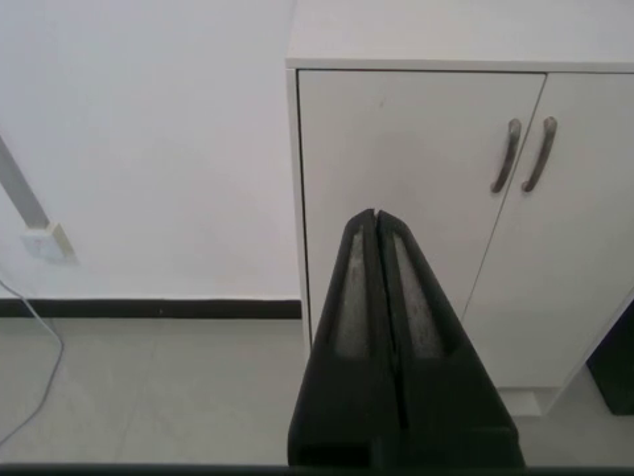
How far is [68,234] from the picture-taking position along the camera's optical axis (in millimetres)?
1032

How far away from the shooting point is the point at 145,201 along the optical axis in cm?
96.1

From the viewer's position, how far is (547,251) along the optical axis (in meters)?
0.63

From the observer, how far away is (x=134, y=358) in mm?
1142

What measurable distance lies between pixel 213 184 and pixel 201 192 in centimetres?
3.6

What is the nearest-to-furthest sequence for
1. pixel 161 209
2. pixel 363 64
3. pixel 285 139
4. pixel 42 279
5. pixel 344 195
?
pixel 363 64, pixel 344 195, pixel 285 139, pixel 161 209, pixel 42 279

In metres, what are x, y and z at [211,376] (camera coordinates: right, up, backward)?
(-0.268, -0.352, -1.105)

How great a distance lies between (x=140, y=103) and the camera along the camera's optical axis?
811 millimetres

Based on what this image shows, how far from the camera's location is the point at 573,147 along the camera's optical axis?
1.662 ft

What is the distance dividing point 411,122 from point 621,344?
0.84m

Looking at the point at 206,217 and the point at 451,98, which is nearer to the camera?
the point at 451,98

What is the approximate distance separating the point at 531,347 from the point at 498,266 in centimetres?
26.2

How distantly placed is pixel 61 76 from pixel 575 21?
32.18 inches

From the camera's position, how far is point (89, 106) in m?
0.81

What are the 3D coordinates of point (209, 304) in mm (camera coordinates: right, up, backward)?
(-294, -182, -1191)

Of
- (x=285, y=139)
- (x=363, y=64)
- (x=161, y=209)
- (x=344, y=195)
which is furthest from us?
(x=161, y=209)

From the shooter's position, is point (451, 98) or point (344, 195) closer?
point (451, 98)

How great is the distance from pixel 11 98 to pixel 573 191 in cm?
95.3

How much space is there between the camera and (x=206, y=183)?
92.3 centimetres

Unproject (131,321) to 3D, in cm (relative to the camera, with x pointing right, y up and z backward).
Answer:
(-51.8, -23.4, -122.2)

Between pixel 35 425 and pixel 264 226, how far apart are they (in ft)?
2.33

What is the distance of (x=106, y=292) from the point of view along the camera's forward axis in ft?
3.84

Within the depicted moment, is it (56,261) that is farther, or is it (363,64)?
(56,261)
